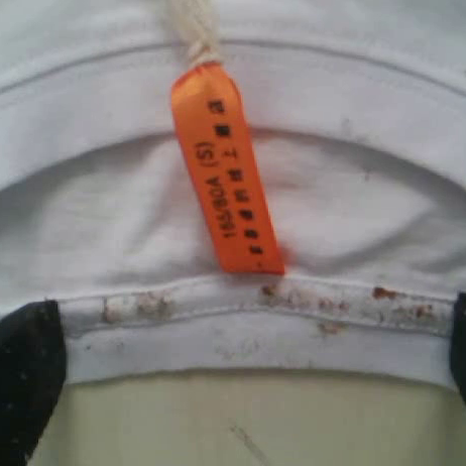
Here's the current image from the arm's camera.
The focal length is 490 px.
Ignore everything else; how wide is the orange neck tag at <226, 167>?
Answer: 0.012 meters.
What's the depth to the orange neck tag at <226, 167>?
Answer: 0.094 meters.
